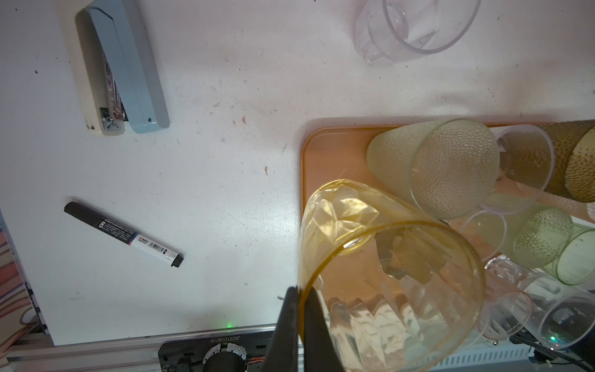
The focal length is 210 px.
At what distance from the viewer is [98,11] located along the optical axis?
0.188 meters

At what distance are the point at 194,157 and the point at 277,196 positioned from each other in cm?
11.4

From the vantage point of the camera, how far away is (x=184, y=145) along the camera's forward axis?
25.6 cm

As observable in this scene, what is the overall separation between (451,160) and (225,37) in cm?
25.6

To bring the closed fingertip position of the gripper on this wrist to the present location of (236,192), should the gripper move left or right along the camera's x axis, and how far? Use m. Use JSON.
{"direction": "left", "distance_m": 0.082}

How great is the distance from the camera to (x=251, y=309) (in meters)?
0.323

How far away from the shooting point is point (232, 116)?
0.253 meters

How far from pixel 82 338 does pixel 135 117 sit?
33.2 cm

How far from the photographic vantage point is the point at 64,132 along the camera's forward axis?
23.9 cm

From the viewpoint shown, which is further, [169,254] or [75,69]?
[169,254]

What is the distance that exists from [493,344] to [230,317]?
1.568 ft

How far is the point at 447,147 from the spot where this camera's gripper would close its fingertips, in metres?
0.163

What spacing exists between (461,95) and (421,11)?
11.0 cm

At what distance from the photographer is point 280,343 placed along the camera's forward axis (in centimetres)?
6.4

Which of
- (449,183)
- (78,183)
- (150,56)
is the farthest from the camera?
(78,183)

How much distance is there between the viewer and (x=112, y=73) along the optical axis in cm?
20.2

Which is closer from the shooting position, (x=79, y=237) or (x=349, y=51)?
(x=349, y=51)

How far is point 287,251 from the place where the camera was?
304 mm

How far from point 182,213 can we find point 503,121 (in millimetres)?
454

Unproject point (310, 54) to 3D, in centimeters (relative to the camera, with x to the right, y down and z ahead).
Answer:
(1.4, -14.1, 24.4)

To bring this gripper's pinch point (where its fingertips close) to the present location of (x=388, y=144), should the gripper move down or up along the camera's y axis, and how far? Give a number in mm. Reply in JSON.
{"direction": "up", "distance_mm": 87}

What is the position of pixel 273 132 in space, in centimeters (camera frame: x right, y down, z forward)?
(-3.2, -5.9, 26.2)

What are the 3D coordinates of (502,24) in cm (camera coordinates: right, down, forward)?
(25.2, -18.3, 25.7)

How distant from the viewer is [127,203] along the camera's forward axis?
266mm

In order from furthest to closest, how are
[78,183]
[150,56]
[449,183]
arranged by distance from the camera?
1. [78,183]
2. [150,56]
3. [449,183]

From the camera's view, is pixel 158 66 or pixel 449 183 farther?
pixel 158 66

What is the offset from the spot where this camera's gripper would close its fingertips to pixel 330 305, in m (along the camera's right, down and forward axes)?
(0.020, 0.021, 0.036)
